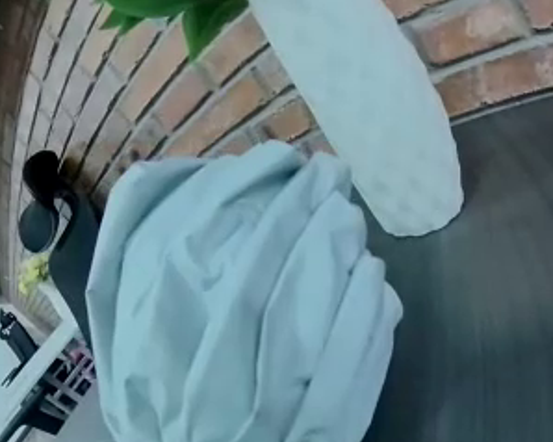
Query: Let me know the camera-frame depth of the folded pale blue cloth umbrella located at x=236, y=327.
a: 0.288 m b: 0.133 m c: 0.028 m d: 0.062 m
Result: d
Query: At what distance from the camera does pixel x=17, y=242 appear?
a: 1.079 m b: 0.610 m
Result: a
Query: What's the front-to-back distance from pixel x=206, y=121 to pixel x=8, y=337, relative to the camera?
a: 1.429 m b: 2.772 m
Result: a
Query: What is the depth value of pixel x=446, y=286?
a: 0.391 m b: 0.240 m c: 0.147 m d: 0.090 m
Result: c
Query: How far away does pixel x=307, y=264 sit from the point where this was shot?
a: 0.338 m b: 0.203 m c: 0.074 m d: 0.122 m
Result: c
